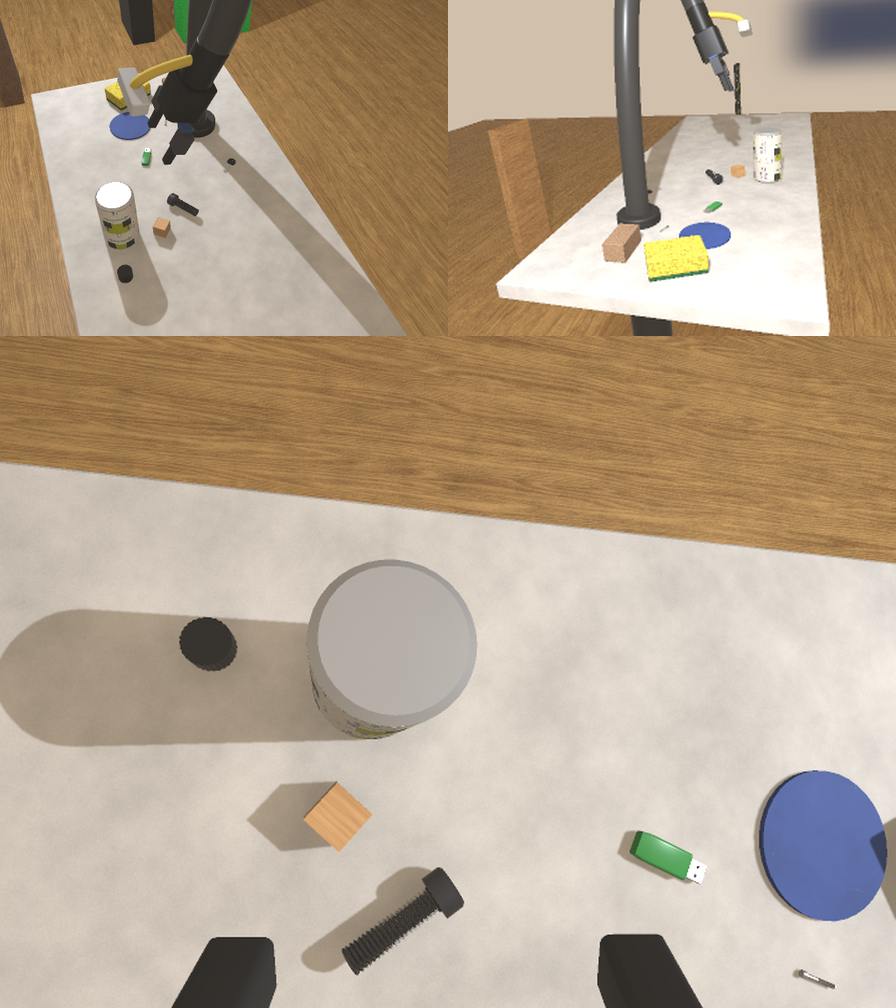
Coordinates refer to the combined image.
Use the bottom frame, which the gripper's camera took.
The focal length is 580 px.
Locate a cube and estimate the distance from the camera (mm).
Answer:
(337, 816), 299 mm

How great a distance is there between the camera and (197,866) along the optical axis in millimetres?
304

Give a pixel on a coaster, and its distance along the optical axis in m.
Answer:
(822, 845), 0.380 m

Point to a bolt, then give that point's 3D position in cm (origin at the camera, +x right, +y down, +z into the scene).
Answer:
(403, 920), at (-2.3, 13.0, 30.4)

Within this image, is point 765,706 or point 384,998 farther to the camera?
point 765,706

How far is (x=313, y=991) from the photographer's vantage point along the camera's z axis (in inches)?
12.08

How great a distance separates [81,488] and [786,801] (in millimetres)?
467

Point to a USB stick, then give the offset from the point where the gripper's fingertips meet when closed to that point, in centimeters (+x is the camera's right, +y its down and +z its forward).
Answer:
(668, 857), offset (13.5, 5.6, 23.7)

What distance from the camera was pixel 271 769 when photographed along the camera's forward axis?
1.048ft

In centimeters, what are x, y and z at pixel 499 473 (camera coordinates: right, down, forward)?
(10.8, -41.4, 121.1)

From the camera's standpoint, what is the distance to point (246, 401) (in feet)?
3.677

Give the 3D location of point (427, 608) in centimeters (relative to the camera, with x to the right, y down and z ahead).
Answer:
(-0.8, -2.5, 22.5)

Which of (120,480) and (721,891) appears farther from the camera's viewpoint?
(721,891)

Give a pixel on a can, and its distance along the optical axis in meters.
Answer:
[388,649], 0.219 meters

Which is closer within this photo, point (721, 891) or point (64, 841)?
point (64, 841)

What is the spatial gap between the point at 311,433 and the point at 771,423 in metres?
1.075

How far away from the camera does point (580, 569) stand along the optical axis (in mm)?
378

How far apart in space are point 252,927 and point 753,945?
0.302m

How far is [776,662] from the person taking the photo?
0.399m

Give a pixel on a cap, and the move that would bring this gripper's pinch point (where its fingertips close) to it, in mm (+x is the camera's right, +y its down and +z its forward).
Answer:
(209,644), offset (-123, -72, 190)

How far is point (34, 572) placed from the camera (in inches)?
12.20

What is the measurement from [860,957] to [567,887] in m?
0.209

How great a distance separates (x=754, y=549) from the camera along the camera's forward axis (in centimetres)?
40.9
